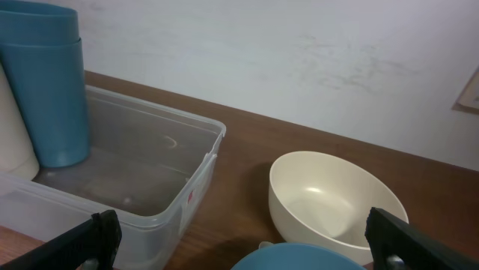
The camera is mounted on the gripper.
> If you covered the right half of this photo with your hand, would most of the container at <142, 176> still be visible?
yes
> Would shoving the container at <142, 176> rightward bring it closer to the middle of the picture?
yes
